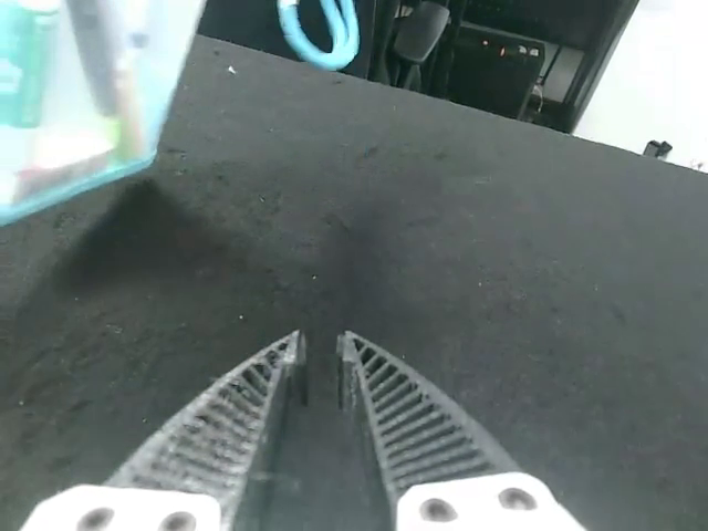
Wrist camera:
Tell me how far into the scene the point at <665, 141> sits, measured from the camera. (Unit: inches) approximately 60.6in
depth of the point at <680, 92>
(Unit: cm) approximately 144.4cm
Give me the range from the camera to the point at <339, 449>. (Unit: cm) approximately 20.0cm
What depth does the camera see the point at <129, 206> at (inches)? approximately 11.2in
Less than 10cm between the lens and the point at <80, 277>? no
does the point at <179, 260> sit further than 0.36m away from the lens no
